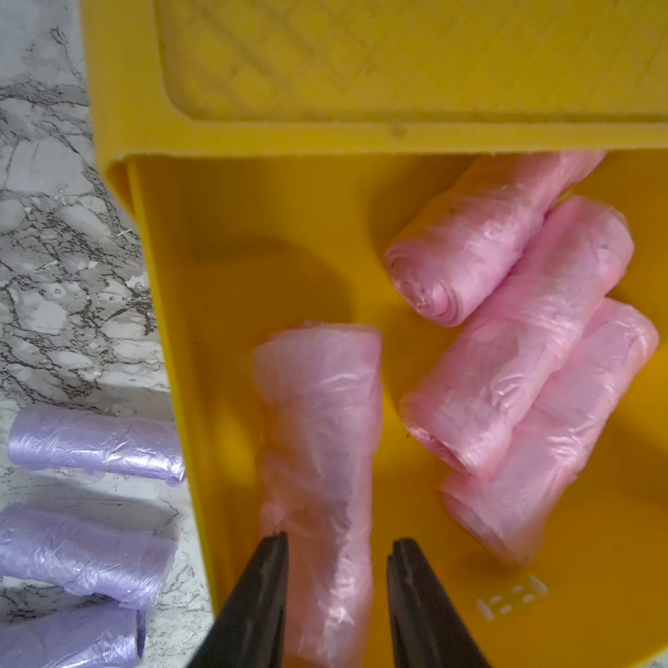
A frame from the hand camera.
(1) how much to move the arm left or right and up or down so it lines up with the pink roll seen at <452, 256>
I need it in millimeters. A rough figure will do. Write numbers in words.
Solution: right: forty millimetres and up: fifty-five millimetres
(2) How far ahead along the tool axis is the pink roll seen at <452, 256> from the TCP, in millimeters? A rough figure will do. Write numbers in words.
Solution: sixty-one millimetres
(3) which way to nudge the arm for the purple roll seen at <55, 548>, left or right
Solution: left
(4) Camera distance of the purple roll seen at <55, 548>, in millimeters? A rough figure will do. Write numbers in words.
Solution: two hundred nineteen millimetres
